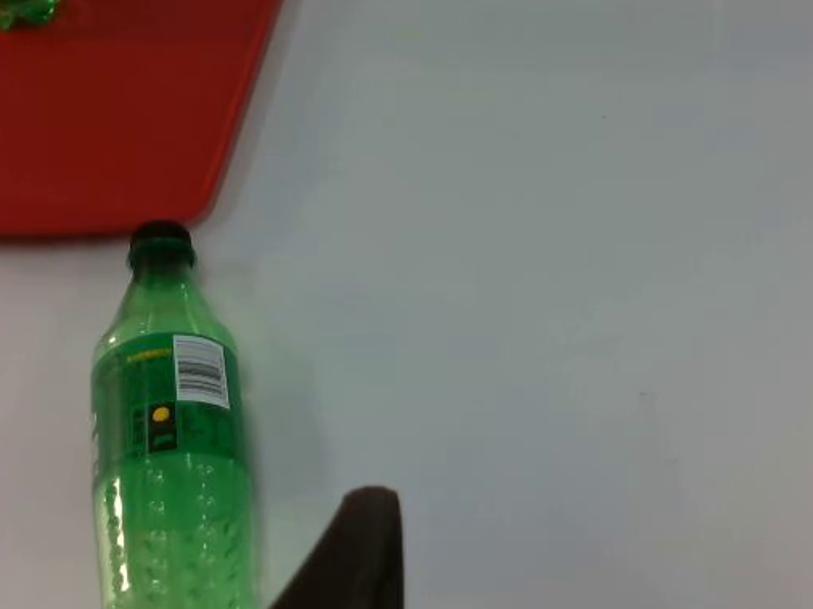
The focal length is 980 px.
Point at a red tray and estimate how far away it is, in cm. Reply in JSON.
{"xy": [90, 121], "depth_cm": 57.4}
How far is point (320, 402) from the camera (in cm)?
45.4
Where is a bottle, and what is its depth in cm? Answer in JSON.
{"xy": [174, 497], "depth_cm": 36.6}
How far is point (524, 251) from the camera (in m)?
0.511
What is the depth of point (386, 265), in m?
0.506
